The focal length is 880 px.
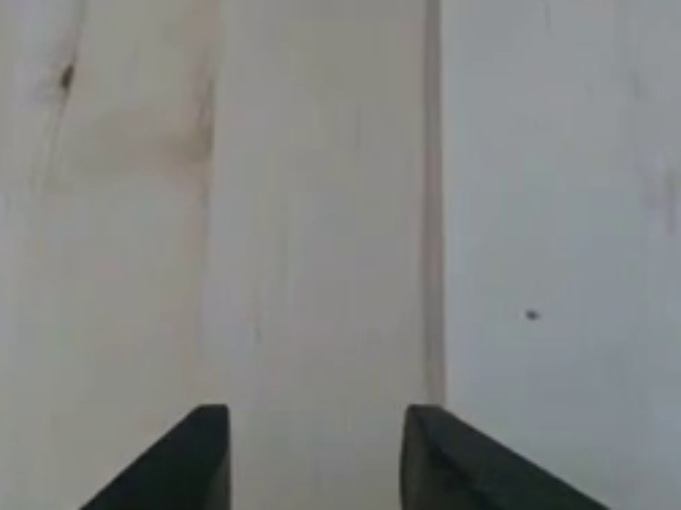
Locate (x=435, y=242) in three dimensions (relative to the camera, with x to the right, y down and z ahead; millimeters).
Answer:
(16, -2, 154)

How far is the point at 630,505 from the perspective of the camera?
13.6 cm

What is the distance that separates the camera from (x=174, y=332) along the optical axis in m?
0.158

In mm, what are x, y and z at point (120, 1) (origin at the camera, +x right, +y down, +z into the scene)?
(-47, -54, 183)

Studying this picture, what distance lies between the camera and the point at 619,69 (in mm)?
158

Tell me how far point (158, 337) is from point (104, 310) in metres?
0.013

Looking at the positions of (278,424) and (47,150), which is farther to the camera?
(47,150)

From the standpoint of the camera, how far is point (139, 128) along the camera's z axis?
0.567ft

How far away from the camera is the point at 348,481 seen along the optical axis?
145mm

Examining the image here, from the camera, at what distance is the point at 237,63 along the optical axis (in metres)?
0.173

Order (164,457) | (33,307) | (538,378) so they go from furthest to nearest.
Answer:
(33,307)
(538,378)
(164,457)

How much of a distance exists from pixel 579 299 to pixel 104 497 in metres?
0.094

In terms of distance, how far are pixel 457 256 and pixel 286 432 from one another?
42 mm

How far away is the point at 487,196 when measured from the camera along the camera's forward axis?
0.155 meters

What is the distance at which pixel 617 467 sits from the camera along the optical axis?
0.138 m

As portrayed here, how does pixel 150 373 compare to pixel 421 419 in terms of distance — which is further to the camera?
pixel 150 373

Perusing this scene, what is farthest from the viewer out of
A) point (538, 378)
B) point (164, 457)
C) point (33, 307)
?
point (33, 307)

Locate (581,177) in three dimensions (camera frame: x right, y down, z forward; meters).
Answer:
(0.040, -0.013, 0.153)

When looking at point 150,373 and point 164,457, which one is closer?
point 164,457

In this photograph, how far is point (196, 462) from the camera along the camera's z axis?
84mm

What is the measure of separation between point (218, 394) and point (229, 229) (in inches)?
1.21

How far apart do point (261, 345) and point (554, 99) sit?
0.067 meters
